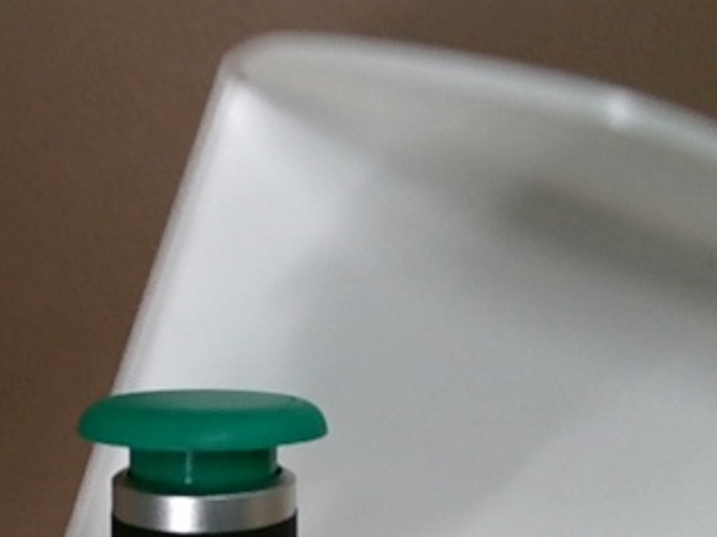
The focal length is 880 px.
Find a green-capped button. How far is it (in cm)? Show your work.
Location: (196, 440)
Opposite edges: (96, 442), (299, 442)
Span in pixels = 299 − 96 = 203 px
Actual span ≈ 2.9 cm
Distance = focal length × actual span ÷ span in pixels = 880 × 2.9 ÷ 203 = 12.6 cm
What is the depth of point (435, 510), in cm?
22.0
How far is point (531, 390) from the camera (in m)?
0.220
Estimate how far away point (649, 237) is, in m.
0.219
